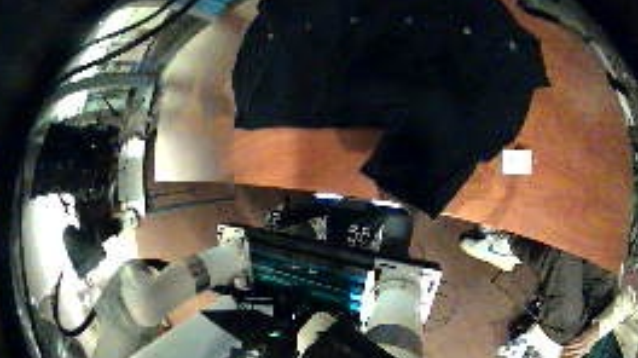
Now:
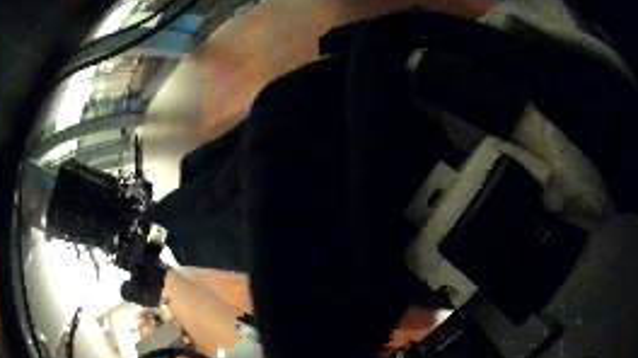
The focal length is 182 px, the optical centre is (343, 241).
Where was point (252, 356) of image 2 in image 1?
[231, 257]
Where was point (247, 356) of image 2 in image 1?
[225, 256]
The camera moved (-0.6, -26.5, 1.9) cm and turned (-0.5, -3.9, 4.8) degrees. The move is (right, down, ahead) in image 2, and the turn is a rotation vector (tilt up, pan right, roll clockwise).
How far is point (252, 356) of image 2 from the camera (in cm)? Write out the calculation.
Match in image 1: (231, 257)
Lens distortion: too large to triangulate
Estimated depth ≈ 43.4 cm
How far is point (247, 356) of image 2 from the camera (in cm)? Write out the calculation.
Match in image 1: (225, 256)
Lens distortion: too large to triangulate
Estimated depth ≈ 42.3 cm
